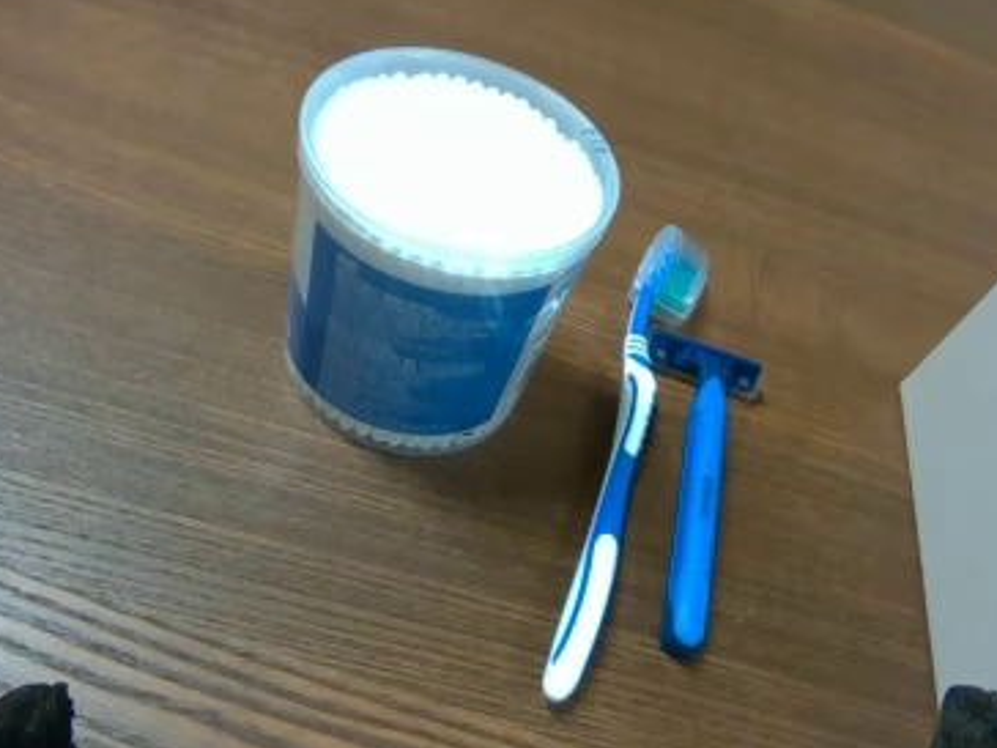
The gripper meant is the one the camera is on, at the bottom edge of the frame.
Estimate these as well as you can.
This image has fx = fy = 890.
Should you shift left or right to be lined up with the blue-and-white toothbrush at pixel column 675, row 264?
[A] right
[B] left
[A] right
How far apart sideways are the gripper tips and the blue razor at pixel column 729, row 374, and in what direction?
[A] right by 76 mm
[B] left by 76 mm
[A] right by 76 mm
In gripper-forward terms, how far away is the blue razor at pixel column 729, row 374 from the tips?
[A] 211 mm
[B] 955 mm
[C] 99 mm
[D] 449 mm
[A] 211 mm
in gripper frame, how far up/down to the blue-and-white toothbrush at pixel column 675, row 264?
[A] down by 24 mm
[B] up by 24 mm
[A] down by 24 mm
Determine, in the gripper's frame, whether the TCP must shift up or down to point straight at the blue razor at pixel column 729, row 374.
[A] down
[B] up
[A] down
